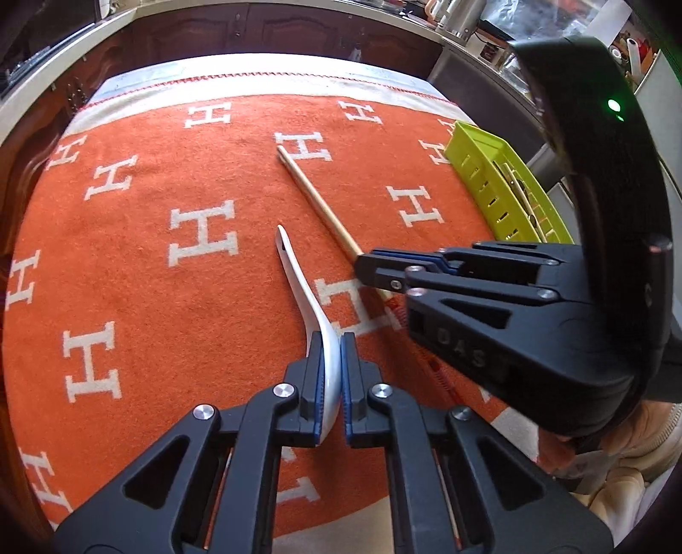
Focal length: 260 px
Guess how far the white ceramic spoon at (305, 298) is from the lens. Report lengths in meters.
0.137m.

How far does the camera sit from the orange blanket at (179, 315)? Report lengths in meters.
0.127m.

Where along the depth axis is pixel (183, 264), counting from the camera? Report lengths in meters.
0.140m.

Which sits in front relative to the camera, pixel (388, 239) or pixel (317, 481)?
Pixel (317, 481).

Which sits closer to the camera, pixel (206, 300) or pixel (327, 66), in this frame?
Pixel (206, 300).

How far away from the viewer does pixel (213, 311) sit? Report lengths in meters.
0.134m.

